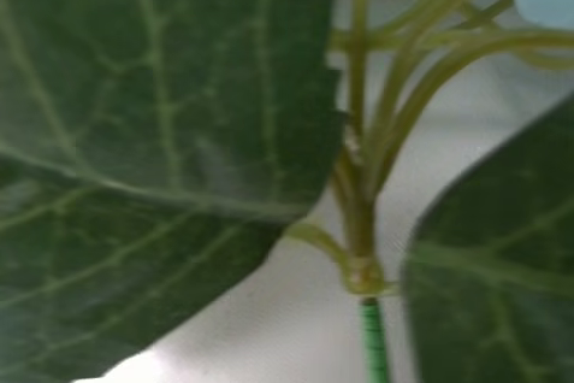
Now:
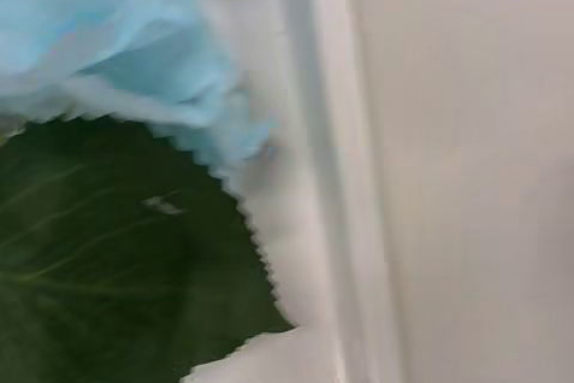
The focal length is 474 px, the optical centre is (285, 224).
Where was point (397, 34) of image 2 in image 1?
out of view
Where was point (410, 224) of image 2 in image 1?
out of view
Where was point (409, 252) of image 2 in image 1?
out of view
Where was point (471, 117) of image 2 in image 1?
out of view
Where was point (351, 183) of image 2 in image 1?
out of view
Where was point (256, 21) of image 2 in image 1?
out of view
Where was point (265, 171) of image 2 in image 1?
out of view
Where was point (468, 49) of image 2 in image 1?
out of view
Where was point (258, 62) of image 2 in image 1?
out of view
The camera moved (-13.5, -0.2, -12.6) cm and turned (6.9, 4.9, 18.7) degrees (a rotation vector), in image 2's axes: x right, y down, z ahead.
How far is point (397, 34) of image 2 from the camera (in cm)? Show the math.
In image 1: out of view, so can't triangulate
Depth ≈ 19.4 cm
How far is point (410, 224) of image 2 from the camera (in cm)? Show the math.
In image 1: out of view, so can't triangulate
Depth ≈ 20.9 cm
